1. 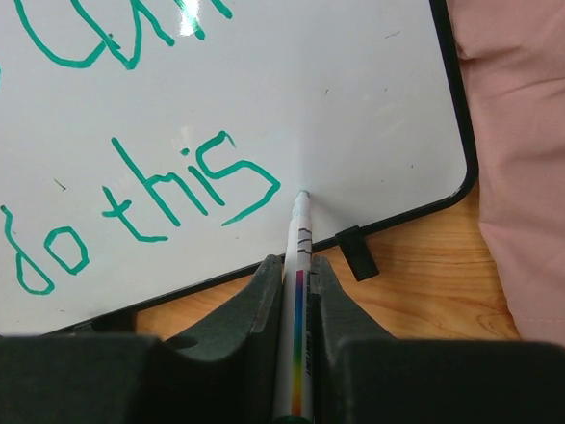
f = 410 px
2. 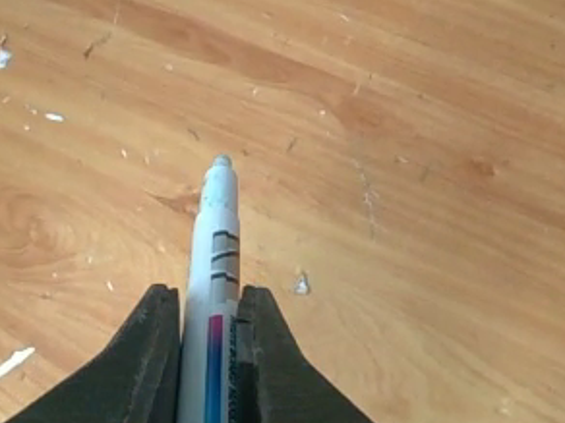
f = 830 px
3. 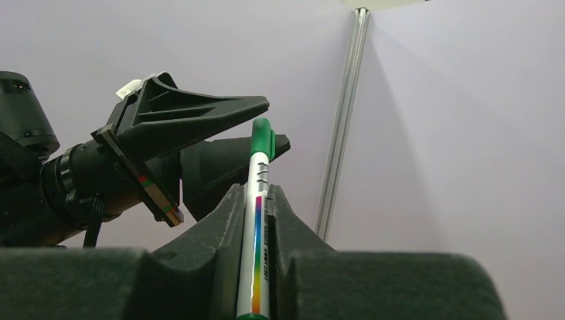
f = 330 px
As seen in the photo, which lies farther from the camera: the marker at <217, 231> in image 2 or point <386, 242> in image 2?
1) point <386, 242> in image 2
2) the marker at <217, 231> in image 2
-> 1
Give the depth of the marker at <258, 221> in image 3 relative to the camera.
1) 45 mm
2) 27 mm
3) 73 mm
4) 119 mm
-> 4
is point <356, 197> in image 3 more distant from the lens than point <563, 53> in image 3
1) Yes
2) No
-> 1
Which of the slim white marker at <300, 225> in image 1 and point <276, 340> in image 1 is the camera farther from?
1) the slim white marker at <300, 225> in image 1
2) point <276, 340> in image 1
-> 1
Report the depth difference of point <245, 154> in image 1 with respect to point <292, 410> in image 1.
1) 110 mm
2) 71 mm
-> 1
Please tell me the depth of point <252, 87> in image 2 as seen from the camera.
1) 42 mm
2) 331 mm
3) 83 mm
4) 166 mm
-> 2
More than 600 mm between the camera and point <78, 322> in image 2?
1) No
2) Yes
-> 1
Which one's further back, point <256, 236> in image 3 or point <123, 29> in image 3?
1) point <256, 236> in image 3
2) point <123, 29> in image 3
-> 2
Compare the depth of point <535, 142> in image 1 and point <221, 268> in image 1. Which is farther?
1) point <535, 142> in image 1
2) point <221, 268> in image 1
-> 2
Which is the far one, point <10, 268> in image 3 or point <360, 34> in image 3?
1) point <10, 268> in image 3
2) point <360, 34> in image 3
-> 2
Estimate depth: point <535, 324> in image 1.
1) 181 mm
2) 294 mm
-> 1
